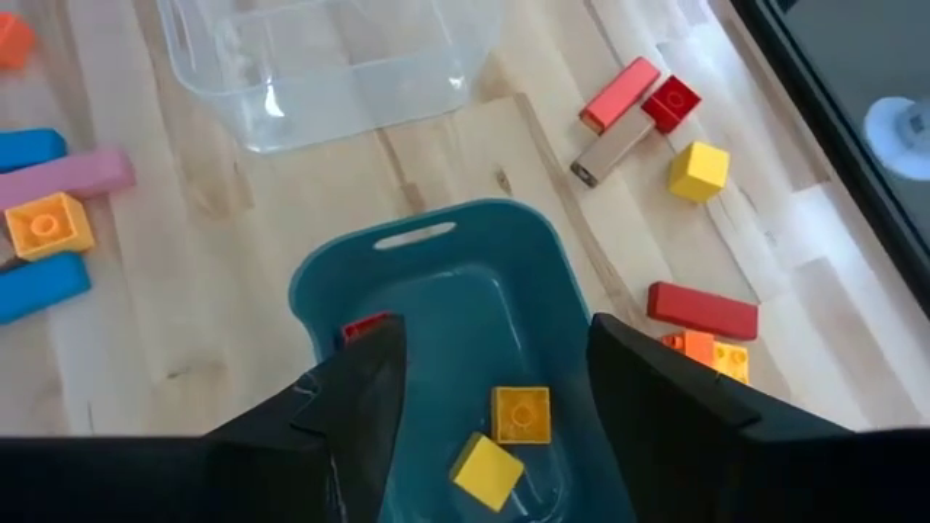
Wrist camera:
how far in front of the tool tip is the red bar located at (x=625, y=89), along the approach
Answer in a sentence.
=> For the fingertips to be even with the red bar located at (x=625, y=89), the arm must advance 30.1 centimetres.
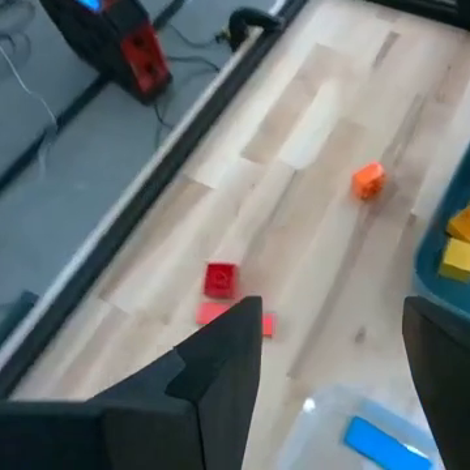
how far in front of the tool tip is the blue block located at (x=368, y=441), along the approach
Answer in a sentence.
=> For the fingertips to be even with the blue block located at (x=368, y=441), the arm must advance 18.9 centimetres.
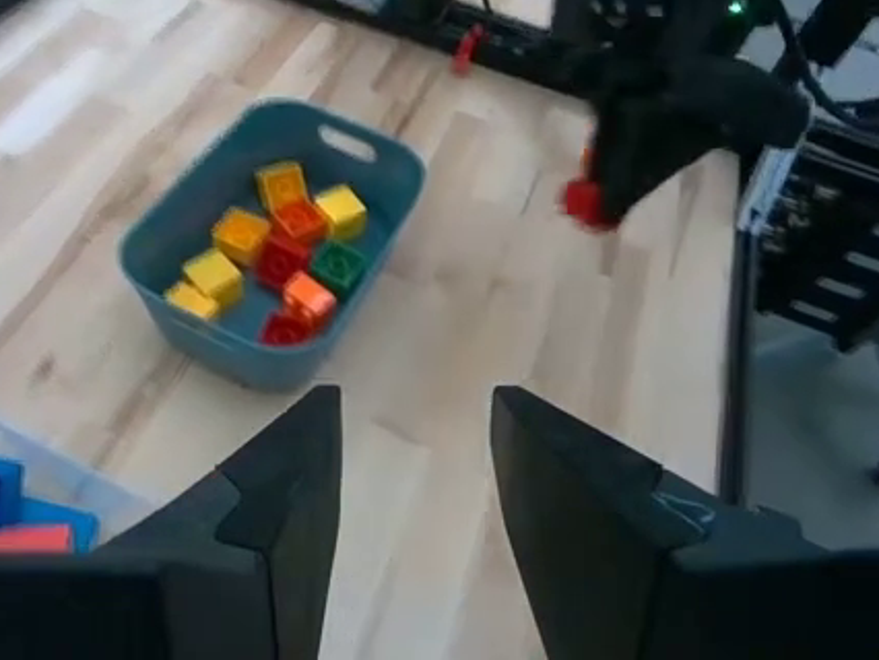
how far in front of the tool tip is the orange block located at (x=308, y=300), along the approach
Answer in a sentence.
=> For the fingertips to be even with the orange block located at (x=308, y=300), the arm must advance 33.6 centimetres.
